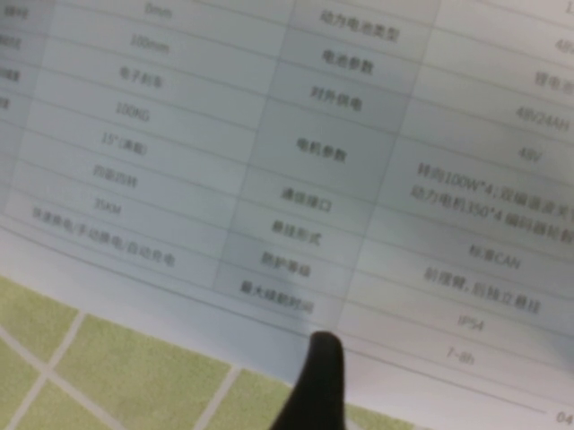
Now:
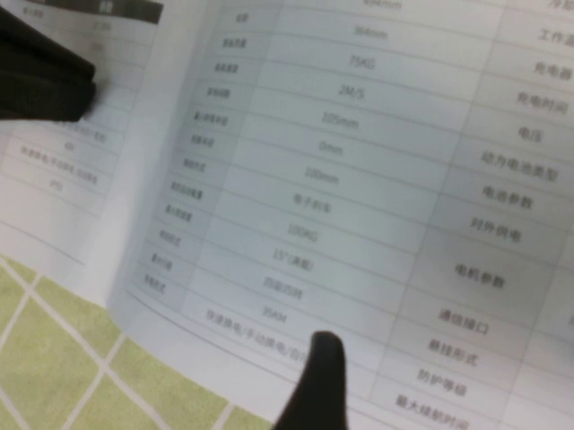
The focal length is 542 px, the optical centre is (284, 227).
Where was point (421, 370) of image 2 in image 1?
[265, 253]
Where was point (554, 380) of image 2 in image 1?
[395, 253]
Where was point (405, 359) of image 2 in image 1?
[249, 244]
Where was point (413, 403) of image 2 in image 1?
[258, 288]
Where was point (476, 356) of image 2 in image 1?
[320, 235]
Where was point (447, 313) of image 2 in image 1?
[290, 191]
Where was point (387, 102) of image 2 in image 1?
out of view
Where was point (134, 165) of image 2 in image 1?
out of view
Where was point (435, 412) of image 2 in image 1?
[280, 295]
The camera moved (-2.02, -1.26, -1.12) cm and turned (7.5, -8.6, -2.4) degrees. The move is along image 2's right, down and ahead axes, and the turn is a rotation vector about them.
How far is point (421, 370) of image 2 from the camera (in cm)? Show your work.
Match in image 1: (265, 253)
Lens distortion: small
With the camera's turn undone = (265, 253) rotated by (-7.5, 8.6, 2.4) degrees = (344, 326)
Parallax in x = 344 - 421 = -77 px
Pixels from centre = 344 - 284 = 60 px
Depth = (focal length · move right - pixels from centre · move ahead) / parallax = (542 · (-2.02) - 60 · (-1.12)) / (-77) = (-1094.84 - (-67.2)) / (-77) = -1027.64 / (-77) = 13.3 cm
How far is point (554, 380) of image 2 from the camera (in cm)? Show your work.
Match in image 1: (395, 253)
Lens distortion: small
With the camera's turn undone = (395, 253) rotated by (-7.5, 8.6, 2.4) degrees = (483, 335)
Parallax in x = 483 - 554 = -71 px
Pixels from centre = 483 - 284 = 199 px
Depth = (focal length · move right - pixels from centre · move ahead) / parallax = (542 · (-2.02) - 199 · (-1.12)) / (-71) = (-1094.84 - (-222.88)) / (-71) = -871.96 / (-71) = 12.3 cm
